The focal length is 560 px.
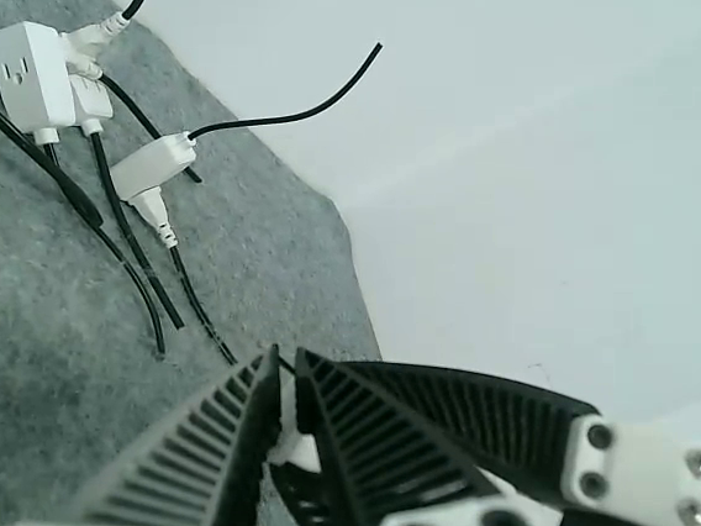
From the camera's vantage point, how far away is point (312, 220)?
68.7cm

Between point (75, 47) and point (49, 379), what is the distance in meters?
0.183

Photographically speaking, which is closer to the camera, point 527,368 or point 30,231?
point 30,231

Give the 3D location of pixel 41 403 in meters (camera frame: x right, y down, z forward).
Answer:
(-0.127, 0.058, 0.226)

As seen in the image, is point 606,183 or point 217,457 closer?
point 217,457

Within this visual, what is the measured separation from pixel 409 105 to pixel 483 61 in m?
0.096

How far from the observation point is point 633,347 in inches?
25.07

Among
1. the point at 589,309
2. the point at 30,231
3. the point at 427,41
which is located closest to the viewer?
the point at 30,231

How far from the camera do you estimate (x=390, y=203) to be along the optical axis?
0.776 metres

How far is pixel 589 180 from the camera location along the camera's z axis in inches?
27.33

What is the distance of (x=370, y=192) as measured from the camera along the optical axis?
783mm

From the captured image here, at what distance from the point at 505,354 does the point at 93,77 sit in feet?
1.773

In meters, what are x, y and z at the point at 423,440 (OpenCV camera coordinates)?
(0.011, 0.028, 0.087)

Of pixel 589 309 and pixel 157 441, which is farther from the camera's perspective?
pixel 589 309

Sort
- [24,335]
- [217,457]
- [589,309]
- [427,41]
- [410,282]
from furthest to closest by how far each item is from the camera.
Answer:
1. [410,282]
2. [589,309]
3. [427,41]
4. [24,335]
5. [217,457]

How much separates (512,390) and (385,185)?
0.653 metres

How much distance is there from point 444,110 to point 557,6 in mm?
164

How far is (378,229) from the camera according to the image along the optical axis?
0.773 m

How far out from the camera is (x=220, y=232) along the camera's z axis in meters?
0.440

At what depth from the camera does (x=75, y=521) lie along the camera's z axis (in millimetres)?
70

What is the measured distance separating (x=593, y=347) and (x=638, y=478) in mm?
562

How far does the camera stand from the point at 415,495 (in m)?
0.075

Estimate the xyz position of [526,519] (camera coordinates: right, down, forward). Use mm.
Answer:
(21, 31, 67)
